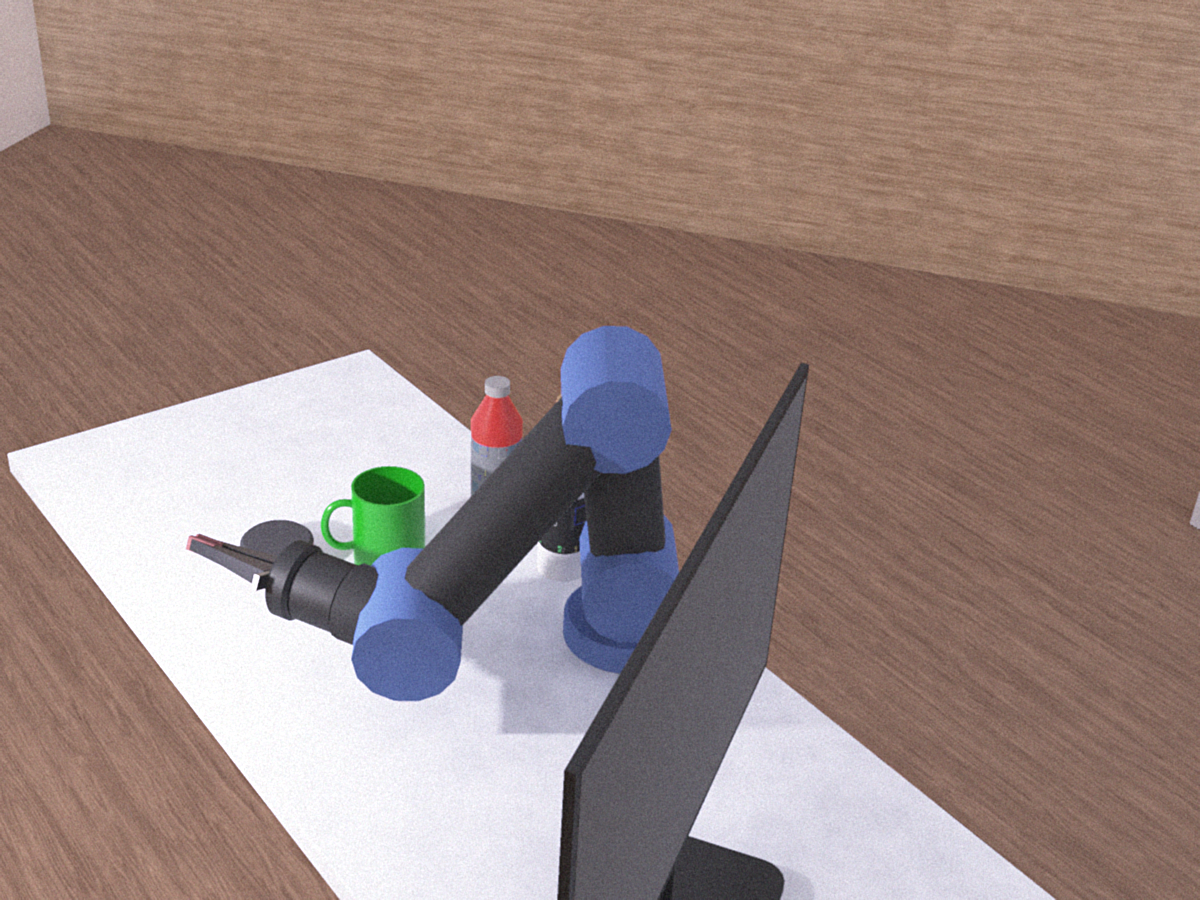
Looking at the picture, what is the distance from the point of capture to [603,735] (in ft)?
3.11

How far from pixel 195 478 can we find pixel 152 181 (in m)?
2.84

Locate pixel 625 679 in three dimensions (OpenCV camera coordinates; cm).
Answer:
(1.6, 14.7, 98.1)

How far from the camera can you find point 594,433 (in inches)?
59.26

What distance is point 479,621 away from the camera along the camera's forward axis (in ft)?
5.66

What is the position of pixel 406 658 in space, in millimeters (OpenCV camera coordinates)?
(-190, 205, 1501)

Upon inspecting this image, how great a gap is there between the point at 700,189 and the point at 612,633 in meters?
2.88

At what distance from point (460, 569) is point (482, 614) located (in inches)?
9.25

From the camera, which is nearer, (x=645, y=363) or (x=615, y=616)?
(x=645, y=363)

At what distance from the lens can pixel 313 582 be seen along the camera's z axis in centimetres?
154.6

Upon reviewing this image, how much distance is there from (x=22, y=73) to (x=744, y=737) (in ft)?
12.91

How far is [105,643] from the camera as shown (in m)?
2.75

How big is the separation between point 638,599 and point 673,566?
52mm

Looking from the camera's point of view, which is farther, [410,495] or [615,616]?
[410,495]

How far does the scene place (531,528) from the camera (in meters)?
1.52

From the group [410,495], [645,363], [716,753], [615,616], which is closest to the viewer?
[716,753]

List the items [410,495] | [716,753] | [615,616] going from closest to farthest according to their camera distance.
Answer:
[716,753]
[615,616]
[410,495]

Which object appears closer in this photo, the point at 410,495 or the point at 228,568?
the point at 228,568

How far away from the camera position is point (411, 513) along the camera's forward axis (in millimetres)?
1747

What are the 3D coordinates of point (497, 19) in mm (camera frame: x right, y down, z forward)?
(-287, -1203, 4266)

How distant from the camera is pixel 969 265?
13.861ft

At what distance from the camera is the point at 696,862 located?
1423 millimetres

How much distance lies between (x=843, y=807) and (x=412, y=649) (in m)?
0.45
